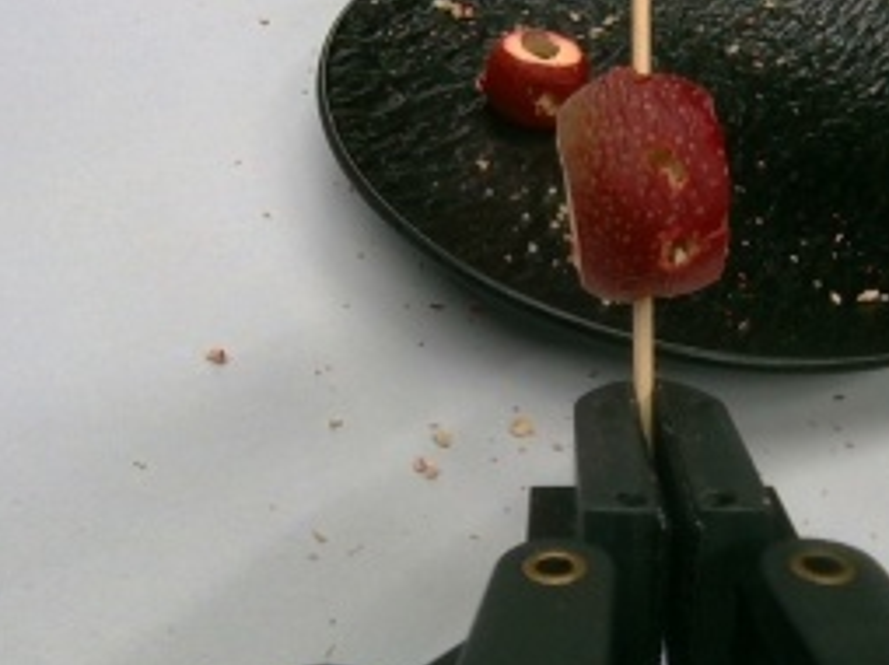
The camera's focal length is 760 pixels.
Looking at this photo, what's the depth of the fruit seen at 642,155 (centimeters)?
That's 7.7 centimetres.
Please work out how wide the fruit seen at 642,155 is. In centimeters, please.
1.7 centimetres, roughly.
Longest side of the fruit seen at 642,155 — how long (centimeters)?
2.4 centimetres, roughly.
